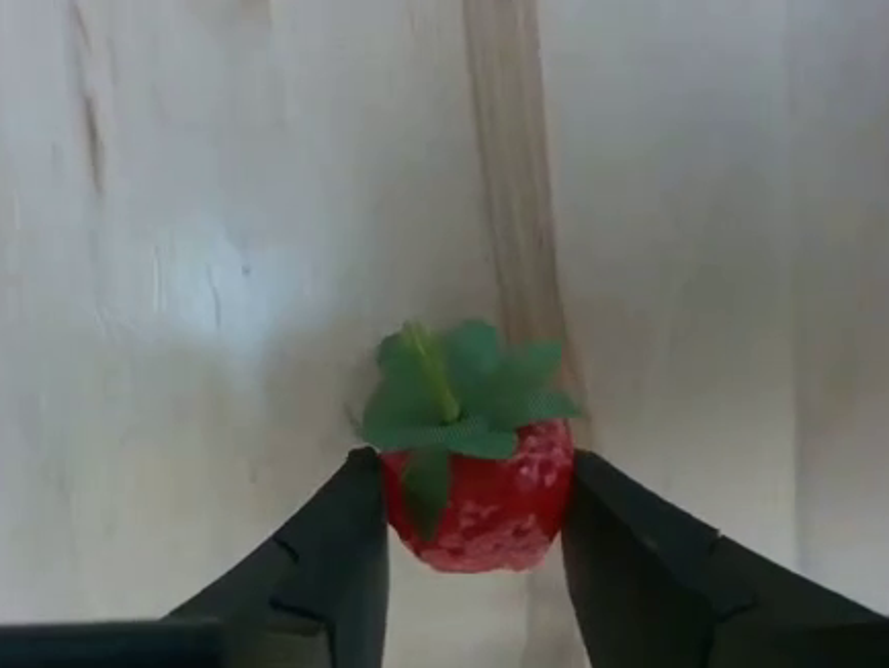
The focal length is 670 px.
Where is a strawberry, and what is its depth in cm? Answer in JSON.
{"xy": [463, 416], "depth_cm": 9.6}
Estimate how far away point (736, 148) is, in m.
0.120
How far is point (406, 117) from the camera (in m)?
0.114
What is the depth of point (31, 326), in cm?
11.5
